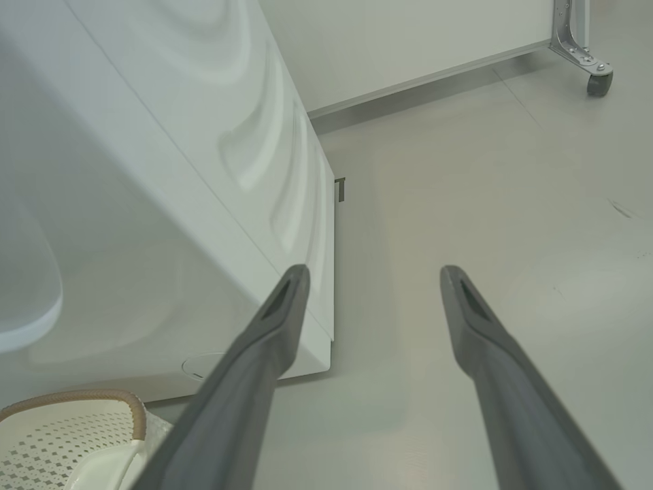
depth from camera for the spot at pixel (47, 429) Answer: approximately 415 mm
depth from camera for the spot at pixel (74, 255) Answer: approximately 259 mm
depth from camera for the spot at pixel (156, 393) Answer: approximately 443 mm
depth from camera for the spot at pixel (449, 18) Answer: approximately 749 mm
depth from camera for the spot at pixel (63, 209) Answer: approximately 232 mm
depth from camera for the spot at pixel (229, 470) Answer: approximately 54 mm
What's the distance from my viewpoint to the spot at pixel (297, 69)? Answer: approximately 826 mm
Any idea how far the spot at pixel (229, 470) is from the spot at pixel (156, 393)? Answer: approximately 467 mm
